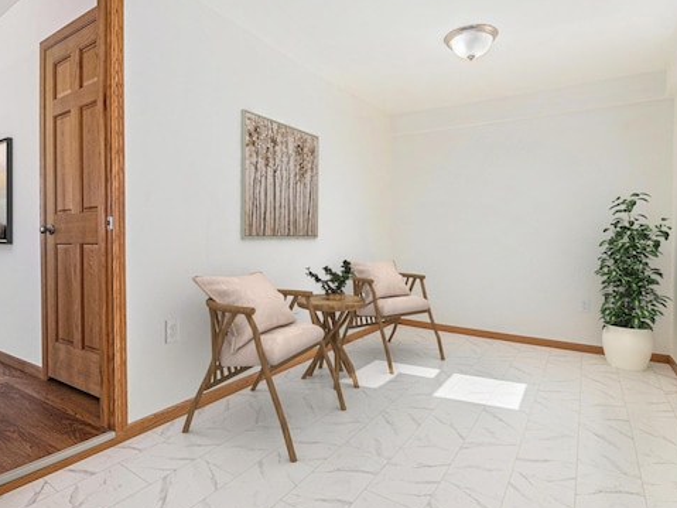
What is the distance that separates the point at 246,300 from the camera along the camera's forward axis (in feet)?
7.85

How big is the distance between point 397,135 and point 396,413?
331cm

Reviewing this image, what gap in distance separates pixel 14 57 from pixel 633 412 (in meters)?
4.84

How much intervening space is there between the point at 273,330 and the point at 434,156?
3040mm

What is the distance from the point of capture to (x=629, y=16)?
2636 mm

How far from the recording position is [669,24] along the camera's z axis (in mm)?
2734

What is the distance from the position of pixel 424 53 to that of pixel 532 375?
101 inches

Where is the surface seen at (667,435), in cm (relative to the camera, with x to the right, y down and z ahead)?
(173, 95, 229)

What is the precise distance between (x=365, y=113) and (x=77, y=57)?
268 cm

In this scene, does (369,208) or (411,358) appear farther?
(369,208)

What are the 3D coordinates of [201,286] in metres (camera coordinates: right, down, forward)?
(-0.74, 0.17, 2.30)

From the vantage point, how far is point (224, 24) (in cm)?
272

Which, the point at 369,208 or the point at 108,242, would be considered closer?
the point at 108,242

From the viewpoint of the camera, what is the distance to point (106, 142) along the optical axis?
2100mm

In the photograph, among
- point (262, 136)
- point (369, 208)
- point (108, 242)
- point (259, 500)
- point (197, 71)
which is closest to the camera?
point (259, 500)

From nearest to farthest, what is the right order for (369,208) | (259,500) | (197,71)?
(259,500) → (197,71) → (369,208)

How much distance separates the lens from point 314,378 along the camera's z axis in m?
3.14

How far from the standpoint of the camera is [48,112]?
280cm

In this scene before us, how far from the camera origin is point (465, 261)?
4.54 meters

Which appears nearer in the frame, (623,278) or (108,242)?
(108,242)

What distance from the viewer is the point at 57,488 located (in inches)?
69.6

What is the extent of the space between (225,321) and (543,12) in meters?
2.64

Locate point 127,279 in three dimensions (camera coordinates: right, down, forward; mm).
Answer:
(-1088, 129, 2204)
